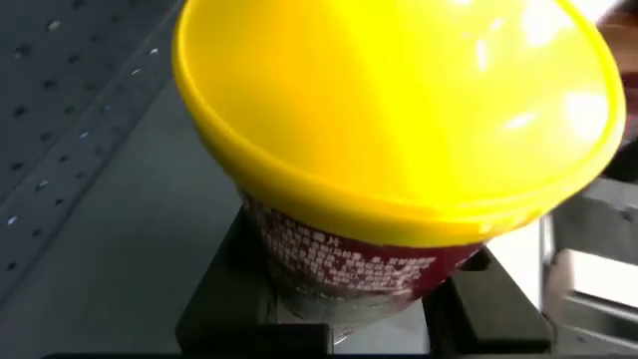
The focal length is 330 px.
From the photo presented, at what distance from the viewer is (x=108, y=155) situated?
0.281 metres

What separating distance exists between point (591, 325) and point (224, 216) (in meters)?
0.414

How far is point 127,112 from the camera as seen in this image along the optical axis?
0.956 feet

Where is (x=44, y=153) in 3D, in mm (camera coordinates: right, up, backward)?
(-187, 22, -220)

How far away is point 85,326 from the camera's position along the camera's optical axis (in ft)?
0.713

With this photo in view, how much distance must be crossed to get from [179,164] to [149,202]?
0.143ft

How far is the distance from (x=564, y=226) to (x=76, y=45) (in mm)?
525

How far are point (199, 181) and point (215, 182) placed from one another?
0.014 meters

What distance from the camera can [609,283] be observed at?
356 mm

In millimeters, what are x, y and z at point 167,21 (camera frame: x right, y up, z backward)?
(-148, 161, -319)

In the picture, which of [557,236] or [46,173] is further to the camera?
[557,236]

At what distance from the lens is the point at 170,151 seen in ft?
0.976

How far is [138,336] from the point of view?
21.7cm

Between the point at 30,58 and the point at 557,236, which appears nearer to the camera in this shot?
the point at 30,58

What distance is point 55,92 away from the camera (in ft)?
0.714

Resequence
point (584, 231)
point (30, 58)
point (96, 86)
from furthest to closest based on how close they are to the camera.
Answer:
point (584, 231)
point (96, 86)
point (30, 58)

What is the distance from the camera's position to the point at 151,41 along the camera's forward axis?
0.991 ft

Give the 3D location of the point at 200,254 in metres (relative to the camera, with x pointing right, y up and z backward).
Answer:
(-0.090, -0.053, -0.250)

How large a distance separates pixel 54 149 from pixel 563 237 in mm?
517

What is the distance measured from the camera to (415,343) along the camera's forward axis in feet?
0.756

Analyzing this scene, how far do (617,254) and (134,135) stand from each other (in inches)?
21.23

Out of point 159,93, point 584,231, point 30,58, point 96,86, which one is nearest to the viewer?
point 30,58

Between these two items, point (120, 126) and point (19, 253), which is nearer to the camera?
point (19, 253)
